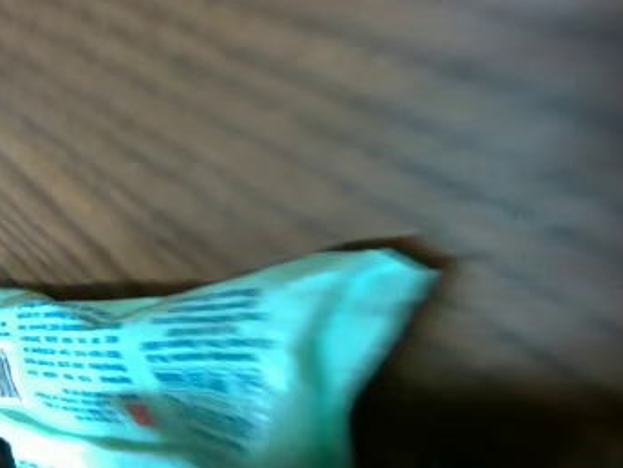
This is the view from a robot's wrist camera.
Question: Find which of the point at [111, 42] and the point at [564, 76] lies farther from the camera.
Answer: The point at [111, 42]

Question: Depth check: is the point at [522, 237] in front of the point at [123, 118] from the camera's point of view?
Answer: Yep

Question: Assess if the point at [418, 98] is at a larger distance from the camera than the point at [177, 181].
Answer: Nope

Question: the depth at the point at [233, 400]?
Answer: 10.2 cm

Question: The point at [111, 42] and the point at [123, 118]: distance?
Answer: 1.7 cm

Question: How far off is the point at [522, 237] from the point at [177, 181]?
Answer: 6.6 cm

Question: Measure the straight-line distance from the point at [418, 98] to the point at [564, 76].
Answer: 2.0 cm

